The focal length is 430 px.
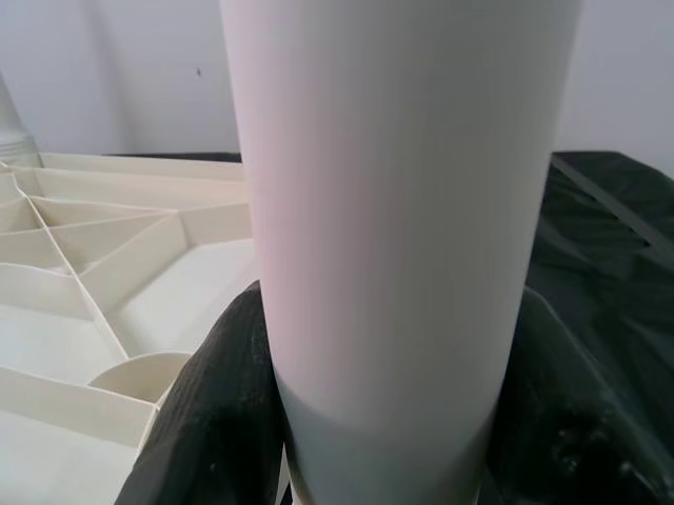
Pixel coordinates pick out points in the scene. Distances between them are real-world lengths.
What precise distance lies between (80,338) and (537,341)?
24.3cm

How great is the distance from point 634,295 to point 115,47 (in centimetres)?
70.3

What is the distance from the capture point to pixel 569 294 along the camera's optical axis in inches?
10.40

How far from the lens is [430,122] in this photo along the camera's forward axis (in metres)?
0.048

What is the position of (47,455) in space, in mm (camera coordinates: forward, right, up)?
(157, -106, -77)

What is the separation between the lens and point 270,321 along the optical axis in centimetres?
6.0

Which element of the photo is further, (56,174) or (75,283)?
(56,174)

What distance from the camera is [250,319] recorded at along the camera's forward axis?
6.7 cm

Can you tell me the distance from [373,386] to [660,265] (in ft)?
1.085

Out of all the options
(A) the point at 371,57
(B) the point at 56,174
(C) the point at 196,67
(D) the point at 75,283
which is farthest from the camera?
(C) the point at 196,67

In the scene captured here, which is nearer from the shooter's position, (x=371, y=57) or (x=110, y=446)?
(x=371, y=57)

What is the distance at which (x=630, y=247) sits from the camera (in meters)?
0.317

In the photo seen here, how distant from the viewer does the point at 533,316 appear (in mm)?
65

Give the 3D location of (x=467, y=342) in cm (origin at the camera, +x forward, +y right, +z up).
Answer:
(5.3, 1.7, -1.2)

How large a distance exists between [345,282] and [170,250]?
0.303m

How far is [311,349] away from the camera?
0.055 metres

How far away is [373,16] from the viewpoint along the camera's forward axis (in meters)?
0.043
